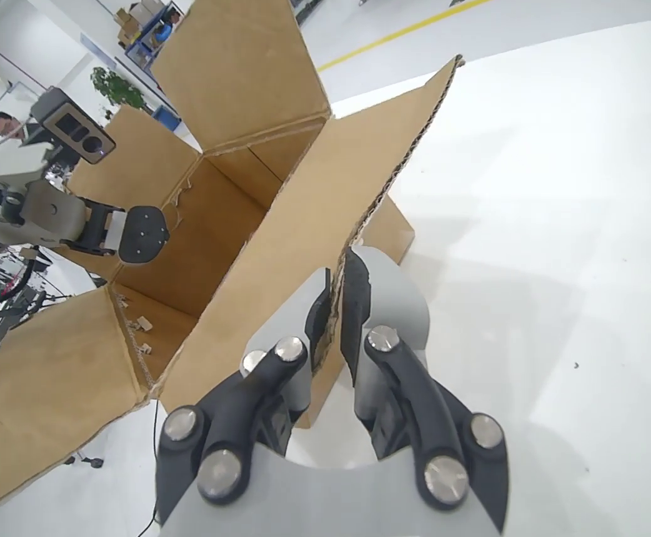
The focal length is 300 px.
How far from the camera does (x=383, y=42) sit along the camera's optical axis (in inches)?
89.37

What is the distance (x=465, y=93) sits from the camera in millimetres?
387

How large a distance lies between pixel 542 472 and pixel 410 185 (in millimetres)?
305

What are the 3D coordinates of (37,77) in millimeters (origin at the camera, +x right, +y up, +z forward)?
(-5145, 3418, 5165)

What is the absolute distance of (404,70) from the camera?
185.2 cm

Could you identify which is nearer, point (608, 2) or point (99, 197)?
point (99, 197)

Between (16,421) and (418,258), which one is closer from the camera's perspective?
(16,421)

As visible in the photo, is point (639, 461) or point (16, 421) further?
point (16, 421)

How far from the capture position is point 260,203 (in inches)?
18.27

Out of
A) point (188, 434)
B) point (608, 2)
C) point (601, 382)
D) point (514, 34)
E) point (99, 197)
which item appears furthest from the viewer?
point (514, 34)

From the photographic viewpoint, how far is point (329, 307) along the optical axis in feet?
0.355

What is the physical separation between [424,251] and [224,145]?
26.8 cm

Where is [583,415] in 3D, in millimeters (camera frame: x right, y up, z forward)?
(162, -93, 170)

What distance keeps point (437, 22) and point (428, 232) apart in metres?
2.346

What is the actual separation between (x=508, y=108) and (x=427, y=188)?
5.17 inches

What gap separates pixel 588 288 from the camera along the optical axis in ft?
0.661

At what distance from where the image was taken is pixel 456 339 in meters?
0.244

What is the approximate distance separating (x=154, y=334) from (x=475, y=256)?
0.327 meters

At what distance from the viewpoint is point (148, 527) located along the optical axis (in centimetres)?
118.2

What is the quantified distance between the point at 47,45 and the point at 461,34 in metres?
7.120

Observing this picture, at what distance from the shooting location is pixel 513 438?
18.8cm

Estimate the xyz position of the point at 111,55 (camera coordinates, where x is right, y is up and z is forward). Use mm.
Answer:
(-3692, 3651, 5076)

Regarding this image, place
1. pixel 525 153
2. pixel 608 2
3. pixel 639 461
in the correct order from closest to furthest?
1. pixel 639 461
2. pixel 525 153
3. pixel 608 2
